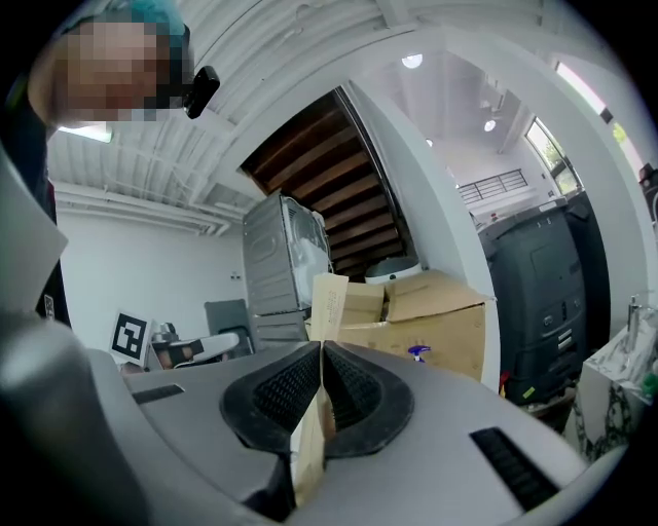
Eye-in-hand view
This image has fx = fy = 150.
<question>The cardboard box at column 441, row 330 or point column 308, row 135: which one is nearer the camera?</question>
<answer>I'd say the cardboard box at column 441, row 330.</answer>
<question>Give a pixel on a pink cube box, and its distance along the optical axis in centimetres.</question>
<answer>The camera can't see the pink cube box from here.</answer>
